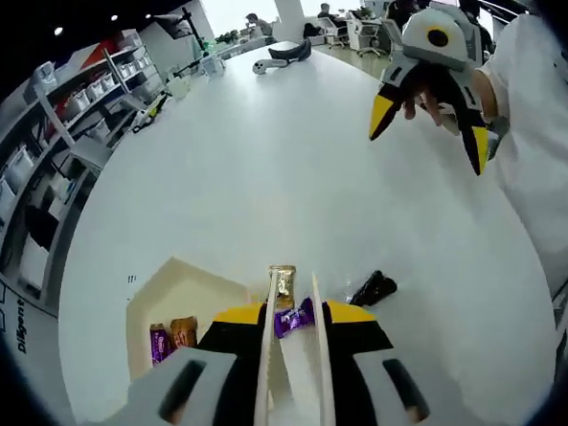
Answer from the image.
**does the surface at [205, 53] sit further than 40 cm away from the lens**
Yes

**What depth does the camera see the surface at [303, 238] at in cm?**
About 21 cm

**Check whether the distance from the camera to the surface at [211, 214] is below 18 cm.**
No

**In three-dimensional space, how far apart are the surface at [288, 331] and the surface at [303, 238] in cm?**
About 10 cm

